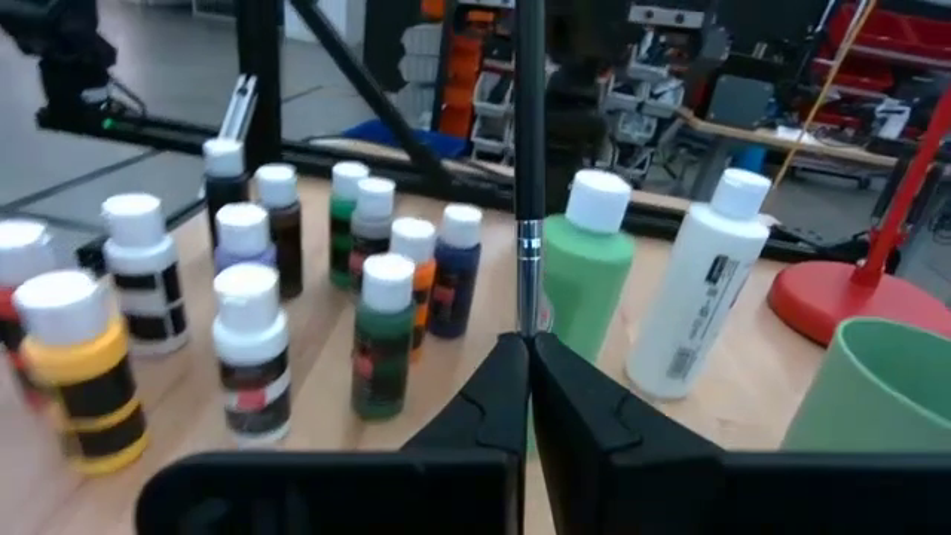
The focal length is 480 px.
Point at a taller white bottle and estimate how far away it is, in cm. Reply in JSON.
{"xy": [724, 232], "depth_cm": 28.3}
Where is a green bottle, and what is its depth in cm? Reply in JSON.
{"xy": [586, 244], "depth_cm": 22.8}
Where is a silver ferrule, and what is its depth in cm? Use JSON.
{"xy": [529, 228], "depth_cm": 10.9}
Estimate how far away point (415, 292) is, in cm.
30.4
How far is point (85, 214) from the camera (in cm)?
193.6
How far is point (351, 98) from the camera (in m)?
3.798
